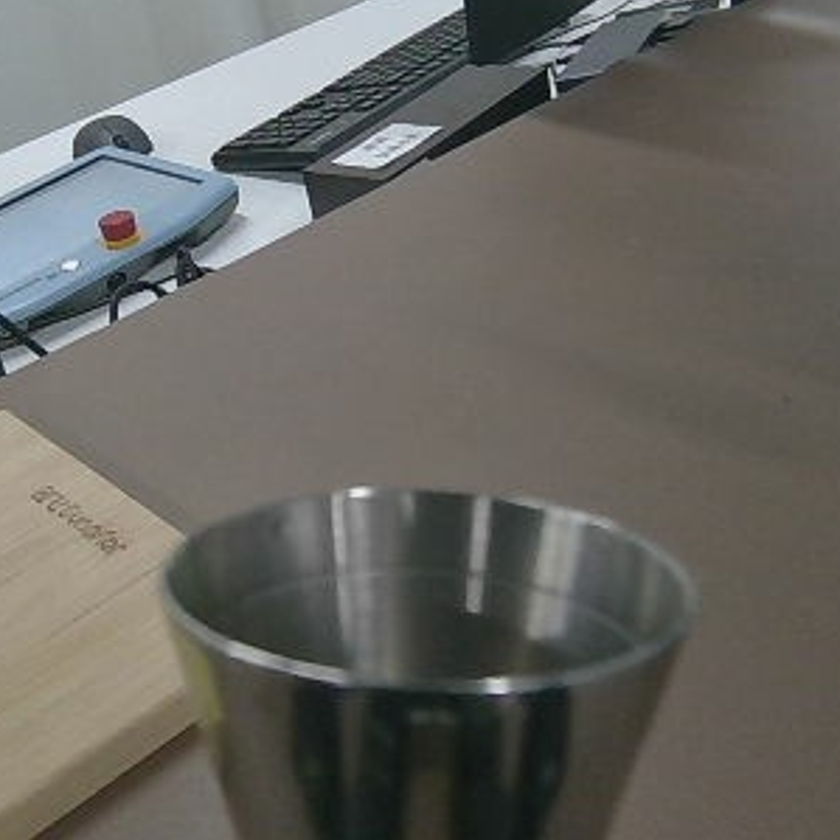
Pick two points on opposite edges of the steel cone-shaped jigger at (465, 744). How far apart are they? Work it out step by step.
Real size: about 3.5 cm
Edge pixels: (209, 744), (639, 744)
Apparent size = 639 - 209 = 430 px
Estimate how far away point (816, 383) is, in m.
0.544
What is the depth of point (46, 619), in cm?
48.8
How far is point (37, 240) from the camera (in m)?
1.082
